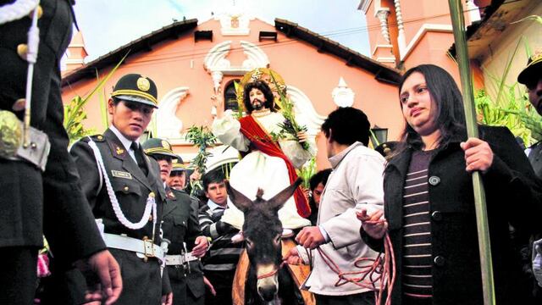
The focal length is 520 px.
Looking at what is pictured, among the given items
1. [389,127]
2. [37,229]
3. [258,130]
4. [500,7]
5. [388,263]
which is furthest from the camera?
[389,127]

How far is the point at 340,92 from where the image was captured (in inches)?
695

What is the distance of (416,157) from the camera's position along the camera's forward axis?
2818mm

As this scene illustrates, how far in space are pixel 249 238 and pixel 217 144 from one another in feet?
25.9

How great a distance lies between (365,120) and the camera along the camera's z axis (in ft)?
14.0

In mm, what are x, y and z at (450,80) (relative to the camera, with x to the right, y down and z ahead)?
(969, -392, 2809)

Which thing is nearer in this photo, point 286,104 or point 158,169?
point 158,169

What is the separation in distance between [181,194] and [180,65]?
1252 cm

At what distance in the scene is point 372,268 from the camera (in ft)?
9.99

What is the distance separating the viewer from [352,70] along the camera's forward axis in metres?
18.4

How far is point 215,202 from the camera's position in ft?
23.2

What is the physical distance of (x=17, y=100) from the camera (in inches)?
56.3

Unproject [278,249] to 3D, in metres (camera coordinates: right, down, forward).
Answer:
(0.06, 0.76, 4.09)

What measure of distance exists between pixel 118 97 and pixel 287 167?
222cm

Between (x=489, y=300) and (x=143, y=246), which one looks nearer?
(x=489, y=300)

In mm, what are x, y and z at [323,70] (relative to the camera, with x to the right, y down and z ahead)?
(1837, -2882, 18312)

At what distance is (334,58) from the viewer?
18.6m

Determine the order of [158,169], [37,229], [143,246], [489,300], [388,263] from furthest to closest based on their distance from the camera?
[158,169] > [143,246] > [388,263] > [489,300] > [37,229]

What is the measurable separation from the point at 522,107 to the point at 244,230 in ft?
9.44

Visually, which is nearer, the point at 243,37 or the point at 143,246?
the point at 143,246

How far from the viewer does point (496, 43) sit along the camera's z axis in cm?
1422

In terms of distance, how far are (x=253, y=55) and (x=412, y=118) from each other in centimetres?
1571

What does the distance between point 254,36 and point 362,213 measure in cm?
1652
